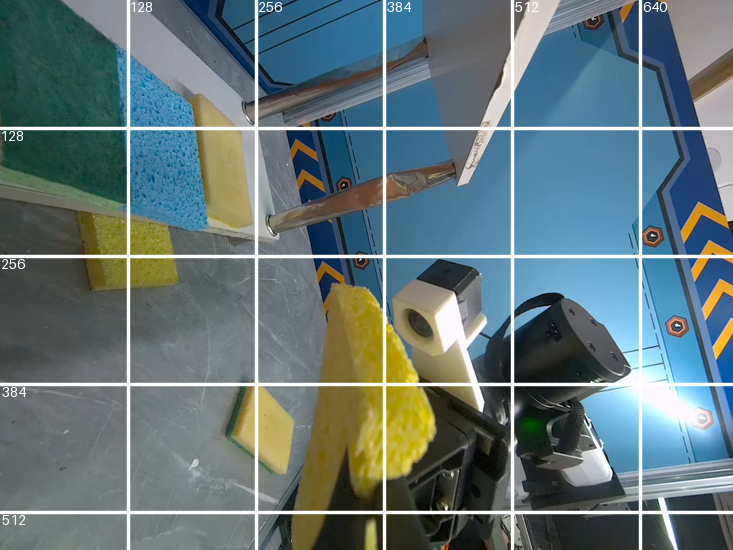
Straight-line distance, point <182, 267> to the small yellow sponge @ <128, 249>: 79 millimeters.
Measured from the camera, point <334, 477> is 90 millimeters away.
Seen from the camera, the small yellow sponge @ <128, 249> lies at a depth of 279 millimeters.
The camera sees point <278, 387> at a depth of 501 millimeters.
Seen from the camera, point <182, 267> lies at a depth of 357 millimeters.
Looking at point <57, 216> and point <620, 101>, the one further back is point <620, 101>.
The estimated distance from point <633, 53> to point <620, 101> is 101 millimeters.
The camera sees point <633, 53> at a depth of 690 millimeters.
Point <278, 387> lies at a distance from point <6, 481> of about 325 millimeters.
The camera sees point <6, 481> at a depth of 189 millimeters.
